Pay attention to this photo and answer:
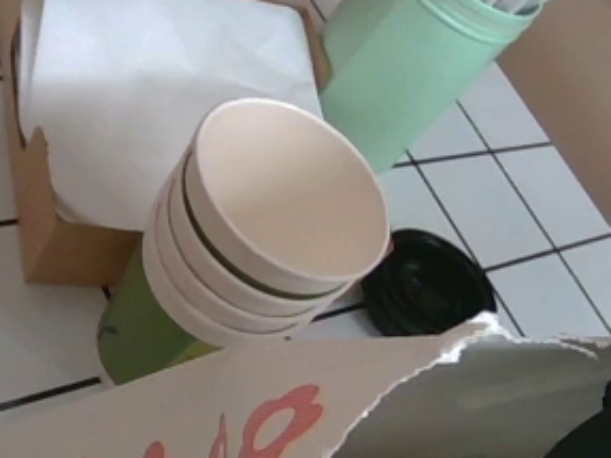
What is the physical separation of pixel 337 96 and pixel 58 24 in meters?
0.201

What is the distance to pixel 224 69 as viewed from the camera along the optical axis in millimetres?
545

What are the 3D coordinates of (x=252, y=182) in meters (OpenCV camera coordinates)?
(-0.021, -0.018, 0.325)

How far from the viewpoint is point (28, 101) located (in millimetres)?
447

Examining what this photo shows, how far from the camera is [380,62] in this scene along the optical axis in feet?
1.838

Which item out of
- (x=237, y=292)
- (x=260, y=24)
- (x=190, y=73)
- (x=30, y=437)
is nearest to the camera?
(x=30, y=437)

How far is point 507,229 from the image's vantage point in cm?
68.9

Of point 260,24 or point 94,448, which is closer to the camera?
point 94,448

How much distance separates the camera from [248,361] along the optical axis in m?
0.119

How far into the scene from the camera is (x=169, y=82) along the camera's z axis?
0.511 metres

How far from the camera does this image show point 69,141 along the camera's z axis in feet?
1.415

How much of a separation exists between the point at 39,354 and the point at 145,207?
0.092 metres

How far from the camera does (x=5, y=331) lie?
0.405 meters

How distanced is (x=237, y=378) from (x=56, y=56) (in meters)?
0.383

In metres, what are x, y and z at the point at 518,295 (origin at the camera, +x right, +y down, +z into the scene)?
(0.158, 0.050, 0.647)

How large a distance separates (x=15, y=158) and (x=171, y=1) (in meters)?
0.148

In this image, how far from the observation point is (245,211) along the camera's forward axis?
31.4 cm

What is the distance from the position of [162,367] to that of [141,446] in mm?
256

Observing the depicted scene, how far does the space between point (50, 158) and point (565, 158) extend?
0.578 meters

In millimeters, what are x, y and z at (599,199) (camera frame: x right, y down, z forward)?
(277, -26, 838)

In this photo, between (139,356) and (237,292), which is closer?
(237,292)

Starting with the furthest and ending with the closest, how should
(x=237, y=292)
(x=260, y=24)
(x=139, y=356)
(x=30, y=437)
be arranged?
1. (x=260, y=24)
2. (x=139, y=356)
3. (x=237, y=292)
4. (x=30, y=437)

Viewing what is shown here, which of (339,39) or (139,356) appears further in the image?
(339,39)
